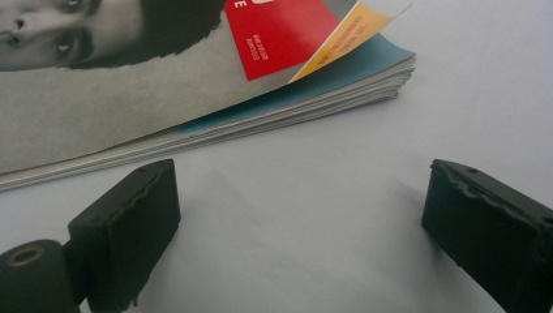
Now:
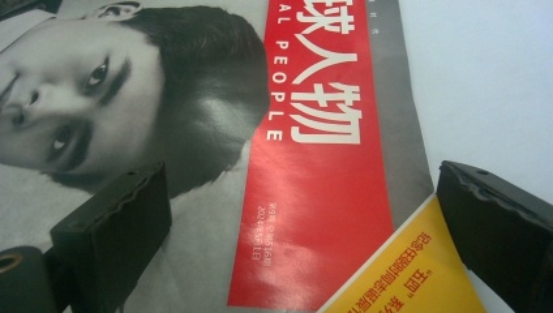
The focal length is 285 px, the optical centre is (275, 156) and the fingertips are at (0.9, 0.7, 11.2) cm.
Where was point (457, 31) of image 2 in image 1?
out of view
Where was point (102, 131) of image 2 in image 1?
[14, 59]
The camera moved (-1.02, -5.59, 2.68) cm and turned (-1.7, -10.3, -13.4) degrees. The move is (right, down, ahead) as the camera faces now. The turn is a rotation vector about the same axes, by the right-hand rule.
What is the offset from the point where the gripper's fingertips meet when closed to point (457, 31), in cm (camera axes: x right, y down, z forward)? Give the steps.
In image 1: out of view, so can't triangulate
Estimated depth ≈ 13.7 cm
Right of the camera = (x − centre x) × depth ÷ focal length = (457 − 275) × 13.7 ÷ 285 = 8.7 cm
Down from the camera = (y − centre y) × depth ÷ focal length = (31 − 156) × 13.7 ÷ 285 = -6.0 cm
From the fingertips = (right, down, depth) − fingertips = (8.7, -6.0, 13.7) − (0.9, 0.7, 11.2) = (7.8, -6.7, 2.5) cm
Between the fingers? no
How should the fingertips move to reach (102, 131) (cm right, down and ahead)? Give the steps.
In image 1: (14, 59)
Lens distortion: small
Corrected for the turn = (14, 59) rotated by (1.7, 10.3, 13.4) degrees = (118, 16)
Disparity in y = 16 − 131 = -115 px
Pixels from centre = 16 − 156 = -140 px
Depth = (focal length × move down − pixels from centre × move ahead) ÷ disparity = (285 × (-5.59) − (-140) × 2.68) ÷ (-115) = (-1593.15 − (-375.2)) ÷ (-115) = -1217.95 ÷ (-115) = 10.6 cm
Right of the camera = (x − centre x) × depth ÷ focal length = (102 − 275) × 10.6 ÷ 285 = -6.4 cm
Down from the camera = (y − centre y) × depth ÷ focal length = (131 − 156) × 10.6 ÷ 285 = -0.9 cm
From the fingertips = (right, down, depth) − fingertips = (-6.4, -0.9, 10.6) − (0.9, 0.7, 11.2) = (-7.3, -1.6, -0.6) cm
Between the fingers? no
